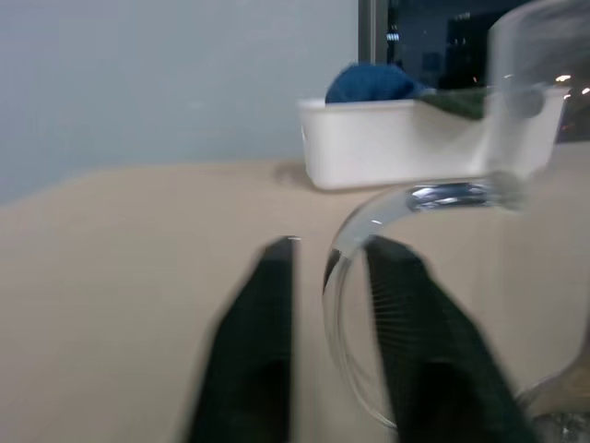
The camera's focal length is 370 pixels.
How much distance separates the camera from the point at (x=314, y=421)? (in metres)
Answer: It's about 0.082 metres away.
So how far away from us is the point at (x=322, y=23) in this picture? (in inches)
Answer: Maybe 28.5 inches.
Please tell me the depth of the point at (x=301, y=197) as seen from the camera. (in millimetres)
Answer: Somewhere near 365 millimetres.
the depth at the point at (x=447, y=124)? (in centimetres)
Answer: The point at (x=447, y=124) sits about 34.6 centimetres away.
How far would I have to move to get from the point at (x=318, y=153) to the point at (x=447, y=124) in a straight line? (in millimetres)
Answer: I'd say 126 millimetres.
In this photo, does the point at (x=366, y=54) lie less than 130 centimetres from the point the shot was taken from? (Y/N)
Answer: Y.
